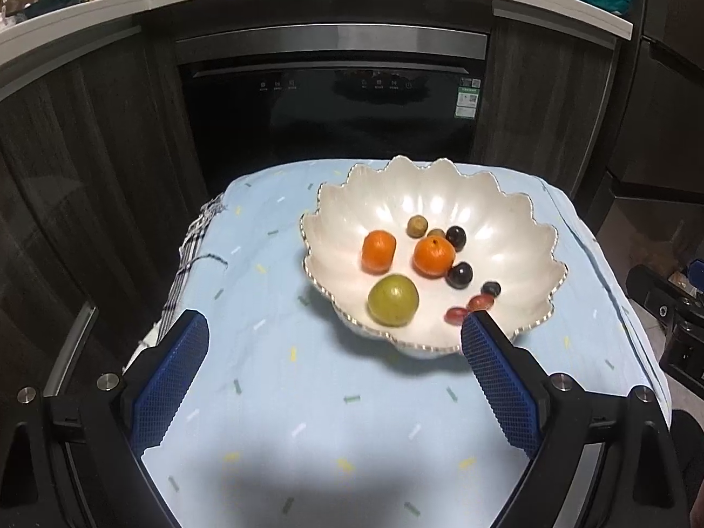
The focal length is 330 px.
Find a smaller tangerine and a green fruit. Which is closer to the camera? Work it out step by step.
Smaller tangerine: at (379, 245), depth ≈ 34.2 cm
Green fruit: at (393, 298), depth ≈ 28.7 cm
Depths: 28.7 < 34.2
Closer to the camera: green fruit
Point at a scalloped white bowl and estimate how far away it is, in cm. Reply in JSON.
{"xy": [510, 250], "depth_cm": 36.0}
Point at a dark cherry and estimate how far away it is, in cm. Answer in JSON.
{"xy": [460, 277], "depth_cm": 33.2}
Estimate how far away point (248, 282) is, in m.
0.356
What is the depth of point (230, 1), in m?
0.457
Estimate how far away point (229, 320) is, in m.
0.317
